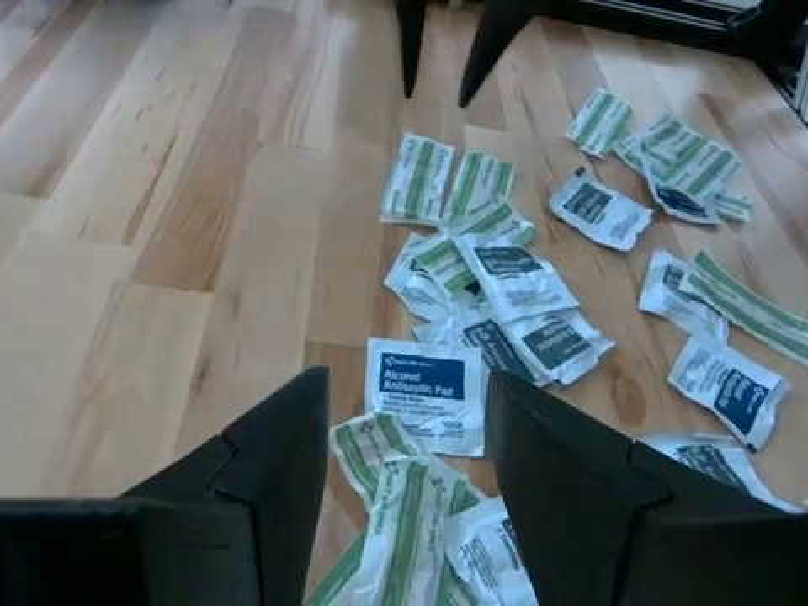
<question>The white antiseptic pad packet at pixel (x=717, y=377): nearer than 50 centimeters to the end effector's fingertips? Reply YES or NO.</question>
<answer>YES.</answer>
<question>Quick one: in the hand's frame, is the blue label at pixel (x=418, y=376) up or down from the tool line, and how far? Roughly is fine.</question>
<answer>Down: 6 centimeters.</answer>
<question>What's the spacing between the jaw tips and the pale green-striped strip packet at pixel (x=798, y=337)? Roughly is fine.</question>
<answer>30 centimeters.</answer>
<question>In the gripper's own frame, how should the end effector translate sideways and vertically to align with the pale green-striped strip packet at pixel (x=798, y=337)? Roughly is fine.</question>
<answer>Right: 23 centimeters, down: 6 centimeters.</answer>
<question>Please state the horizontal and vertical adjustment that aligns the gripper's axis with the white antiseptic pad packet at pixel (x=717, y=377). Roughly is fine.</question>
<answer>Right: 16 centimeters, down: 7 centimeters.</answer>
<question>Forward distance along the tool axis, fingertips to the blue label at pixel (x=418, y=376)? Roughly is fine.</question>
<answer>12 centimeters.</answer>
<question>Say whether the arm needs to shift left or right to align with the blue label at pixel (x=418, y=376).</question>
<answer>Right.</answer>
